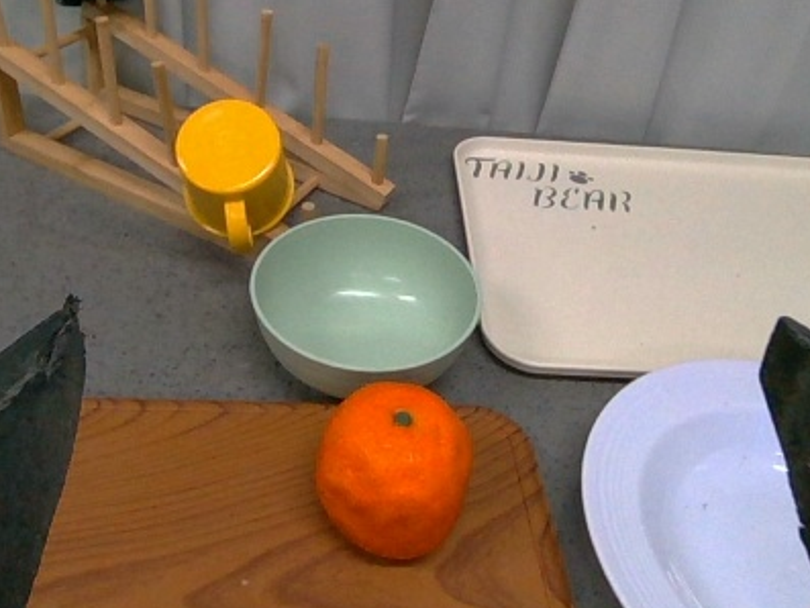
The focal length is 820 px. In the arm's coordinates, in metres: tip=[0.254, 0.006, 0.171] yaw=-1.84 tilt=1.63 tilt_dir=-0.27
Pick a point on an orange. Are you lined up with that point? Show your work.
Orange: at (394, 460)
Spot straight below the gripper: below the image
Gap right in the image ≈ 0.019 m
Gap up in the image ≈ 0.182 m
Image right, in the arm's axes = (cos(yaw), sin(yaw)) = (cos(-1.84), sin(-1.84)) = (-0.266, -0.964)
Image up, in the arm's axes = (-sin(yaw), cos(yaw)) = (0.964, -0.266)
Move = gap right · image right + gap up · image up = 0.019 · (-0.266, -0.964) + 0.182 · (0.964, -0.266) = (0.170, -0.067) m
New position = tip + move = (0.254, 0.006) + (0.170, -0.067) = (0.424, -0.061) m
Distance to move = √(0.170² + (-0.067)²) = 0.183 m
Lined up (within 0.02 m)? 0.183 ≥ 0.02, so no
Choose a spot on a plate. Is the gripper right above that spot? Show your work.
Plate: at (690, 507)
Spot straight below the gripper: below the image
Gap right in the image ≈ 0.180 m
Gap up in the image ≈ 0.221 m
Image right, in the arm's axes = (cos(yaw), sin(yaw)) = (cos(-1.84), sin(-1.84)) = (-0.266, -0.964)
Image up, in the arm's axes = (-sin(yaw), cos(yaw)) = (0.964, -0.266)
Move = gap right · image right + gap up · image up = 0.180 · (-0.266, -0.964) + 0.221 · (0.964, -0.266) = (0.165, -0.232) m
New position = tip + move = (0.254, 0.006) + (0.165, -0.232) = (0.419, -0.226) m
Distance to move = √(0.165² + (-0.232)²) = 0.285 m
Lined up (within 0.02 m)? 0.285 ≥ 0.02, so no
